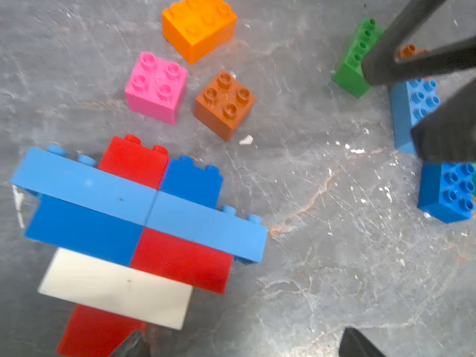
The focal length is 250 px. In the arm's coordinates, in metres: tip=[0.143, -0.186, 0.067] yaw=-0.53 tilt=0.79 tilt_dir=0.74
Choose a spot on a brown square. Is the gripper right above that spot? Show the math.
Brown square: pixel (225, 102)
Spot straight below the gripper: (212, 312)
Error right in the image ≈ 0.003 m
Error up in the image ≈ 0.127 m
Image right, in the arm's axes = (cos(yaw), sin(yaw)) = (cos(-0.53), sin(-0.53)) = (0.863, -0.506)
Image up, in the arm's axes = (-sin(yaw), cos(yaw)) = (0.506, 0.863)
Move = error right × image right + error up × image up = 0.003 × (0.863, -0.506) + 0.127 × (0.506, 0.863) = (0.067, 0.108) m
New position = tip + move = (0.143, -0.186) + (0.067, 0.108) = (0.210, -0.078) m
Length of the move = √(0.067² + 0.108²) = 0.127 m
Lined up (within 0.02 m)? 0.127 ≥ 0.02, so no
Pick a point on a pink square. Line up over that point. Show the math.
Pink square: pixel (156, 85)
Spot straight below the gripper: (212, 312)
Error right in the image ≈ -0.043 m
Error up in the image ≈ 0.131 m
Image right, in the arm's axes = (cos(yaw), sin(yaw)) = (cos(-0.53), sin(-0.53)) = (0.863, -0.506)
Image up, in the arm's axes = (-sin(yaw), cos(yaw)) = (0.506, 0.863)
Move = error right × image right + error up × image up = -0.043 × (0.863, -0.506) + 0.131 × (0.506, 0.863) = (0.029, 0.135) m
New position = tip + move = (0.143, -0.186) + (0.029, 0.135) = (0.172, -0.051) m
Length of the move = √(0.029² + 0.135²) = 0.138 m
Lined up already (within 0.02 m)? 0.138 ≥ 0.02, so no
